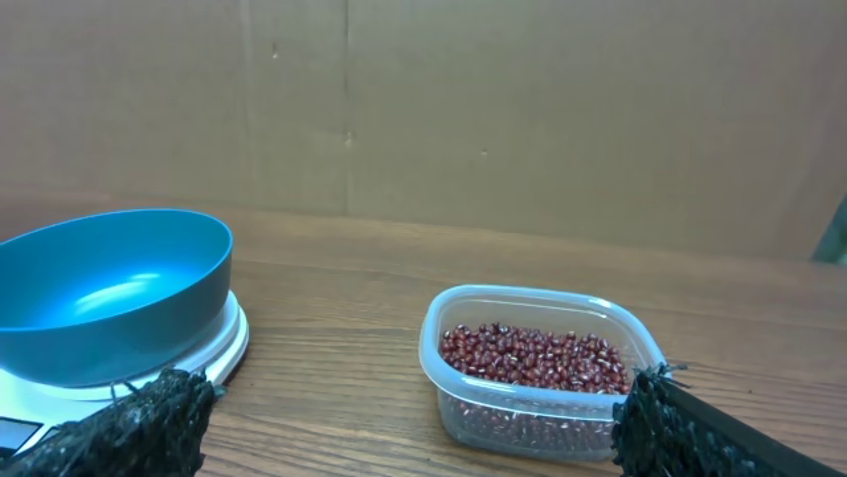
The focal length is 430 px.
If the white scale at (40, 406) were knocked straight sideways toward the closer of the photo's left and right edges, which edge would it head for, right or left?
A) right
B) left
B
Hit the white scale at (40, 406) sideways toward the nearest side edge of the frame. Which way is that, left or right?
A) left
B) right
A
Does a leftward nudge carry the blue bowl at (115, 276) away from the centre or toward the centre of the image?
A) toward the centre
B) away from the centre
B
